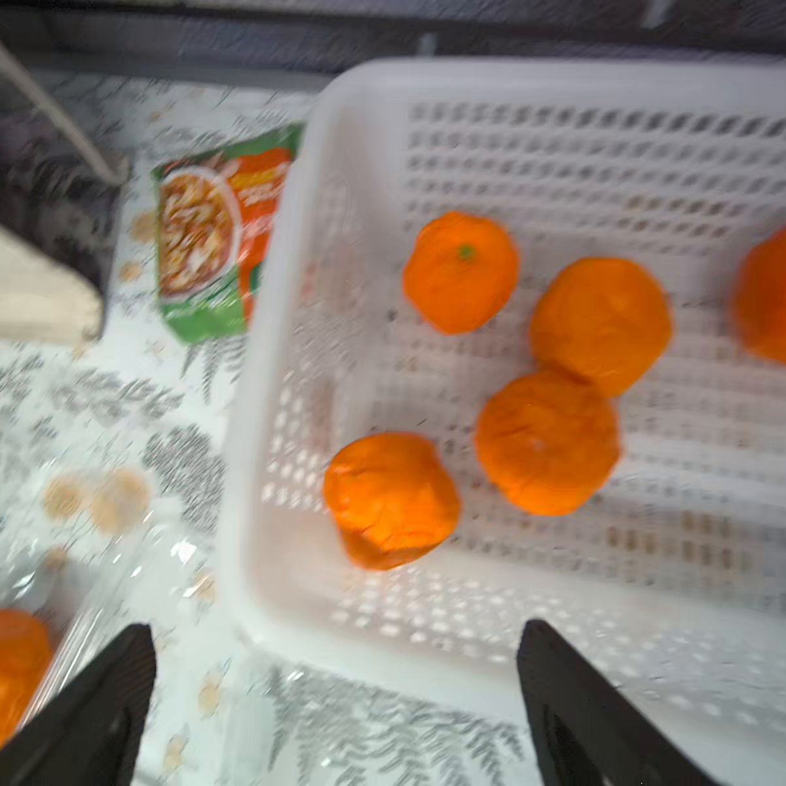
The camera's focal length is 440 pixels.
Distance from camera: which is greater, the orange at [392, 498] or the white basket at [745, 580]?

white basket

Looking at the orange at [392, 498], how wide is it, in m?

0.059

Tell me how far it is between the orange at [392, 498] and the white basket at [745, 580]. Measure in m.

0.207

